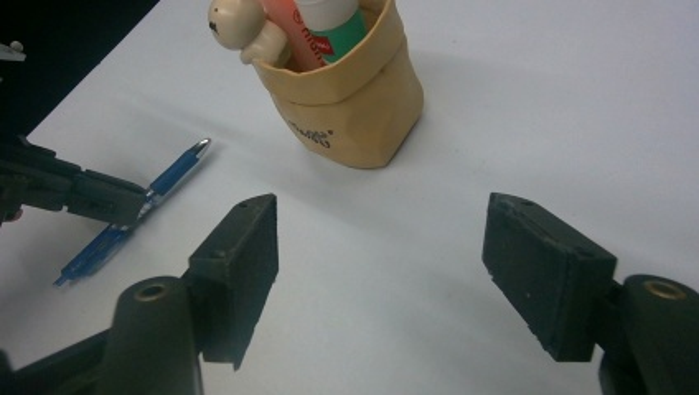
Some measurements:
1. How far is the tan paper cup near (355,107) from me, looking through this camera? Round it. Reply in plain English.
Roughly 17 cm from the viewpoint.
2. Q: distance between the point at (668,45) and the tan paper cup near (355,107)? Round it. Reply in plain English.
16 cm or so.
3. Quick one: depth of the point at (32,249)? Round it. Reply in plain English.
30 cm or so.
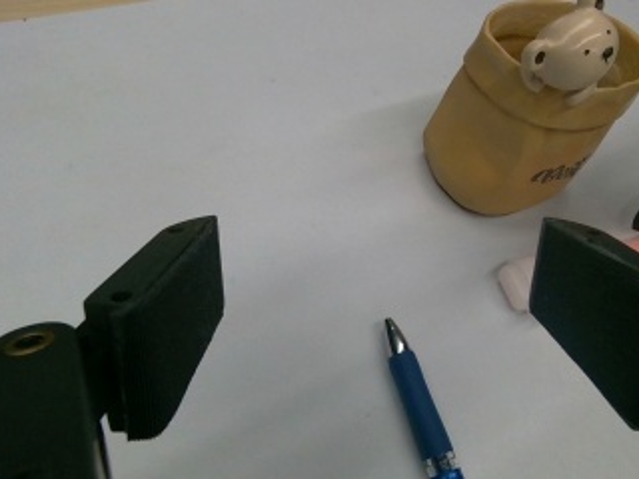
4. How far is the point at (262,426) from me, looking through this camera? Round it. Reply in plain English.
Roughly 16 cm from the viewpoint.
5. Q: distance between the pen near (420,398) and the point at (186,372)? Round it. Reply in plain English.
10 cm or so.
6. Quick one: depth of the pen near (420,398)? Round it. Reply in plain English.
16 cm or so.
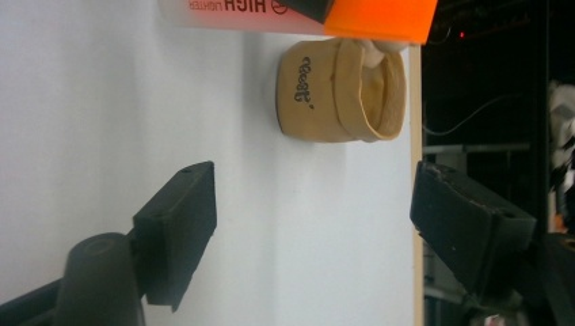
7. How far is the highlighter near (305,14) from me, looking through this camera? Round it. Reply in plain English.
Roughly 11 cm from the viewpoint.
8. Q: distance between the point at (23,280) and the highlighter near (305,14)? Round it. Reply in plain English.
16 cm or so.
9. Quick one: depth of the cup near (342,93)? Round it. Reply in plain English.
19 cm or so.
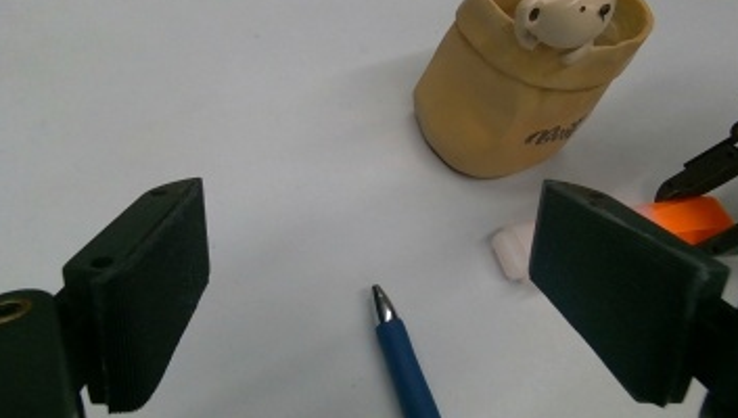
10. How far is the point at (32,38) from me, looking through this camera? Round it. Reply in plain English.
Roughly 23 cm from the viewpoint.
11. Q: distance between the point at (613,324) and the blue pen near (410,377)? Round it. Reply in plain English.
9 cm or so.
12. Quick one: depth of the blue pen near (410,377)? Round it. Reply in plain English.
16 cm or so.
